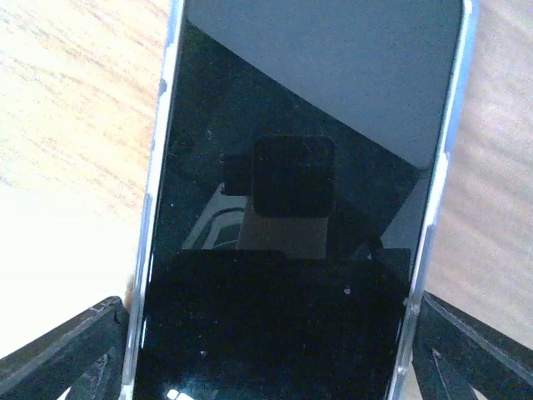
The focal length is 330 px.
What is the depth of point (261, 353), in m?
0.091
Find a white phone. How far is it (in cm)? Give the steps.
Position in the image: (308, 117)
Edge pixels: (148, 179), (436, 218)
Span in the image = √((436 - 148)² + (218 - 179)²) = 291 px
True span ≈ 8.0 cm
Distance from the camera = focal length · true span / span in the image = 330 · 8.0 / 291 = 9.1 cm
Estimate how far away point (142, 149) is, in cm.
9.3
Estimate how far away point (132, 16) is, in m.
0.091
